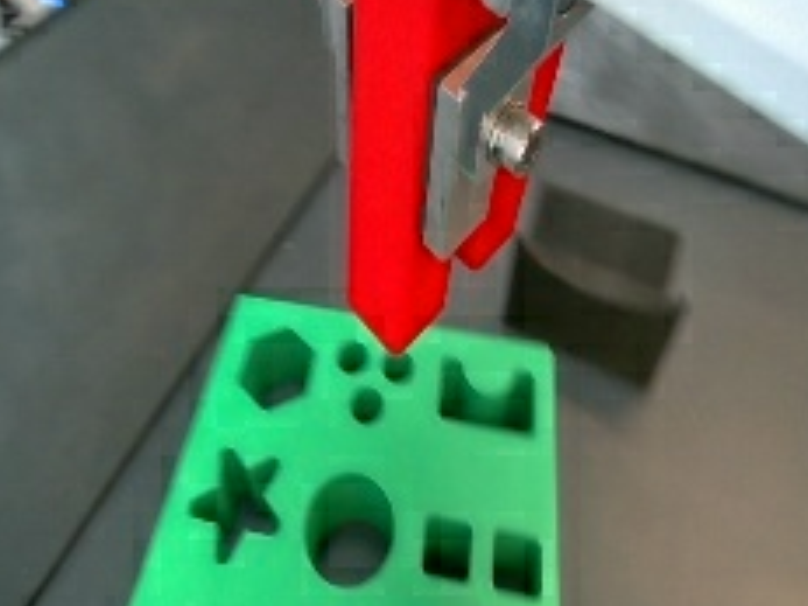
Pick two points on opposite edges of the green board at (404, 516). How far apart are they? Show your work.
Actual span: about 23.1 cm
Edges: (162, 516), (554, 516)
Span in pixels = 554 - 162 = 392 px
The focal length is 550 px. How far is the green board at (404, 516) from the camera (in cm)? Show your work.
Distance from the camera = focal length * actual span / span in pixels = 550 * 23.1 / 392 = 32.4 cm
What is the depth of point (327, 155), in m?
0.56
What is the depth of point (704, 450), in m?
0.39
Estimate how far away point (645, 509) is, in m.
0.37
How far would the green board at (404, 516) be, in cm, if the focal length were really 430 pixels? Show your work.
Distance from the camera = focal length * actual span / span in pixels = 430 * 23.1 / 392 = 25.3 cm
